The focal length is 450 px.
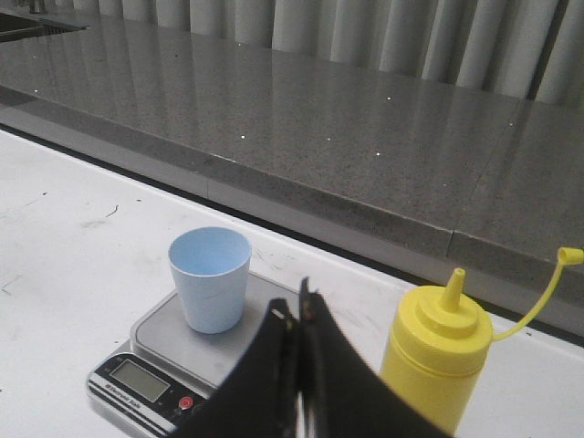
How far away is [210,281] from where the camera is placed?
1.247 feet

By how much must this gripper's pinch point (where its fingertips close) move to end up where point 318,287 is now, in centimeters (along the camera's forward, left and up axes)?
(43.8, -3.3, -6.6)

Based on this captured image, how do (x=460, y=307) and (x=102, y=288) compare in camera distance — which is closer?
(x=460, y=307)

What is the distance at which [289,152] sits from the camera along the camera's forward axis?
666 millimetres

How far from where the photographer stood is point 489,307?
0.543 m

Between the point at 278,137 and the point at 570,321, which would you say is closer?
the point at 570,321

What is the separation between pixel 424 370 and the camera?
0.281 m

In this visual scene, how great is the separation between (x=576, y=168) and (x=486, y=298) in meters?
0.290

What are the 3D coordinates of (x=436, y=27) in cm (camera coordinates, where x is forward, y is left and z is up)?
(101.2, -32.9, 40.4)

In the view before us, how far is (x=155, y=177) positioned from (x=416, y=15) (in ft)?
2.334

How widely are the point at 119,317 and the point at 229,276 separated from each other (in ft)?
0.611

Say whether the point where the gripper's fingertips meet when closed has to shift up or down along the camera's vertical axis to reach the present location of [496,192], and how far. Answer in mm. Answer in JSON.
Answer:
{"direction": "up", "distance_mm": 54}

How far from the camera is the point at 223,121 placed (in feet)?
2.485

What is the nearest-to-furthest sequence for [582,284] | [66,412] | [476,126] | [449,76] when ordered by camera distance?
[66,412] → [582,284] → [476,126] → [449,76]

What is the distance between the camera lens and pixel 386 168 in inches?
25.15

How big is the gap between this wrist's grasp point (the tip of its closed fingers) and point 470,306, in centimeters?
21.2

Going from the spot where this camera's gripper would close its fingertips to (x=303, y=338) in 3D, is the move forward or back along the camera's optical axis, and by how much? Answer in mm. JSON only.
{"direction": "back", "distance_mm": 23}

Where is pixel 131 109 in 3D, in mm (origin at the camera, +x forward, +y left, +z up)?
(779, 271, 170)

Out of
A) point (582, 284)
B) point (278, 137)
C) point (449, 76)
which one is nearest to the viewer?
point (582, 284)

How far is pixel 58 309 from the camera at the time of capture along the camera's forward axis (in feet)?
1.644

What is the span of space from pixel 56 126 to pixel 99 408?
58.2 centimetres

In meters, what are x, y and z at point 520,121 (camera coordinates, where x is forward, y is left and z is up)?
(0.842, -0.430, 0.161)

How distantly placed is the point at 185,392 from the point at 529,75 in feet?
3.082

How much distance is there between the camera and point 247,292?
0.483m

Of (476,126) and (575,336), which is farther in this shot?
(476,126)

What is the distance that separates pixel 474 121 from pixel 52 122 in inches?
30.08

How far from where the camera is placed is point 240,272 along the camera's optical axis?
39.5cm
